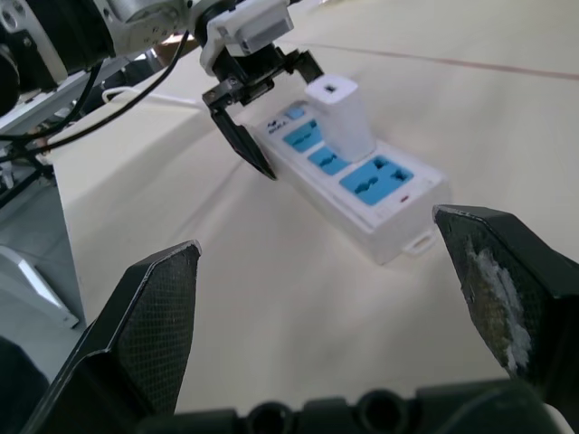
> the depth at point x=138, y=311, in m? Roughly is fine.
0.07 m
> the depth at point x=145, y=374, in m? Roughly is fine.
0.06 m
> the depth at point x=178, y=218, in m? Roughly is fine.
0.30 m
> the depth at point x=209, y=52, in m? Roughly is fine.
0.24 m
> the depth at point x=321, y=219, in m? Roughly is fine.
0.23 m
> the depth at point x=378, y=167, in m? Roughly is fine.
0.21 m
